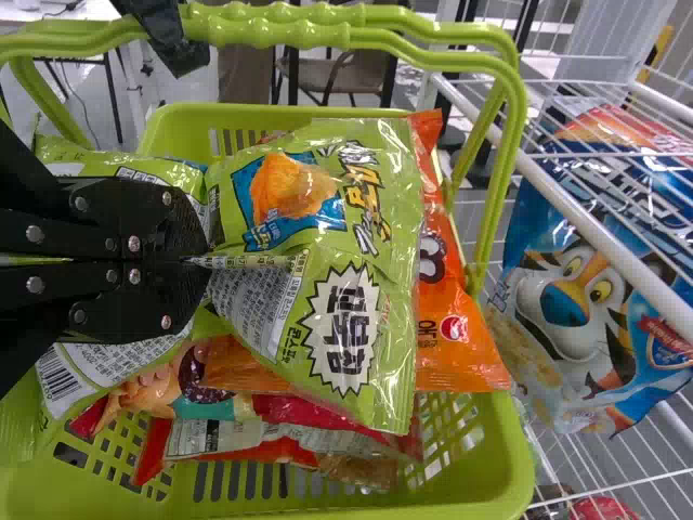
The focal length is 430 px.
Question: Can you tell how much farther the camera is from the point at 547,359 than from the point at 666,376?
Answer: 7.7cm

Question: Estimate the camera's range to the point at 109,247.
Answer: 12.2cm

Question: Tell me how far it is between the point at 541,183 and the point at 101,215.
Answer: 26.6cm

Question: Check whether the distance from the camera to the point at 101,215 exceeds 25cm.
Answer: no

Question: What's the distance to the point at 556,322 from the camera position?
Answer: 43.1cm

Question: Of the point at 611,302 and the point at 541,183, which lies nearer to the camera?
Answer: the point at 541,183

